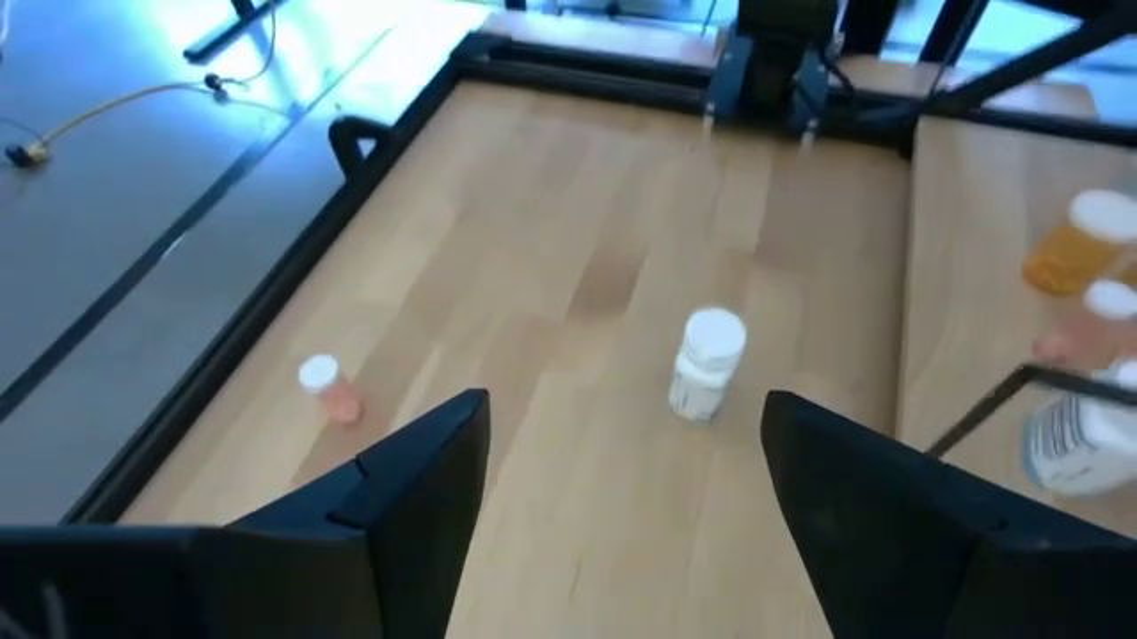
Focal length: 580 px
Input: In photo terms, if a rope tied to the small pink bottle at (325, 382) is pulled rightwards, does the small pink bottle at (325, 382) move toward the centre or away from the centre?
Output: toward the centre
Input: Would cropping away the right half of the photo leave the small pink bottle at (325, 382) in it?
Output: yes
